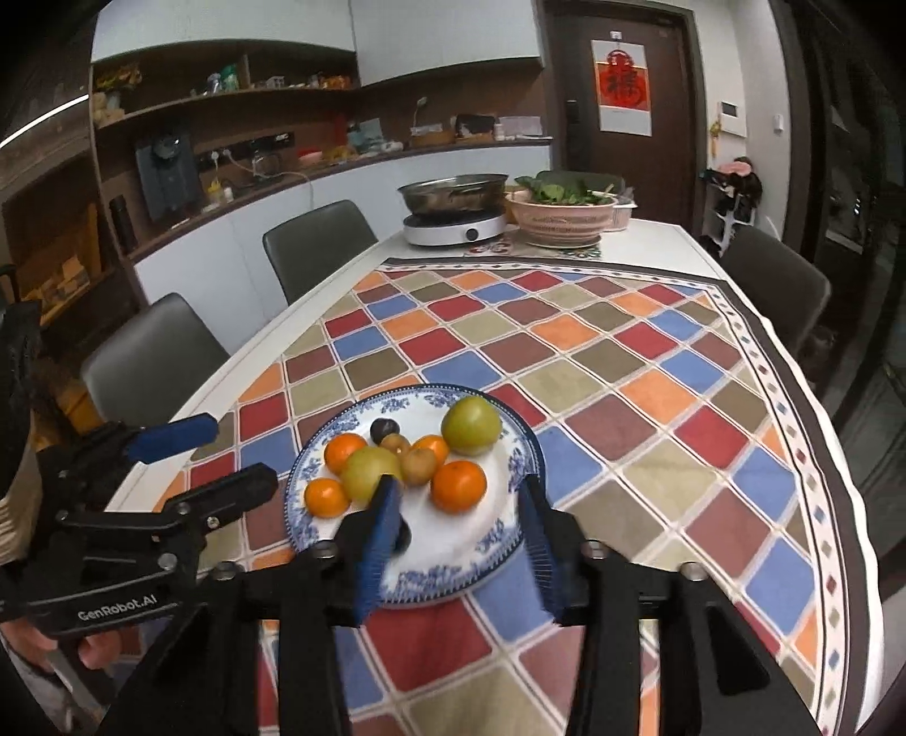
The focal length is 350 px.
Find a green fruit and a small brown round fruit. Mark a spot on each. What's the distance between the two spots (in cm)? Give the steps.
Green fruit: pixel (470, 428), depth ≈ 26.9 cm
Small brown round fruit: pixel (419, 463), depth ≈ 24.6 cm
Difference across the image ≈ 4.4 cm
Depth difference = 26.9 − 24.6 = 2.3 cm
Distance = √(difference across the image² + depth difference²) = √(4.4² + 2.3²) = 5.0 cm
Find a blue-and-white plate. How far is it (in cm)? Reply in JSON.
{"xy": [457, 550], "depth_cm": 22.5}
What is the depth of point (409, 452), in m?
0.252
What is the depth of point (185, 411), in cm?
40.4
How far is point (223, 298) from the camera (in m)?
0.909
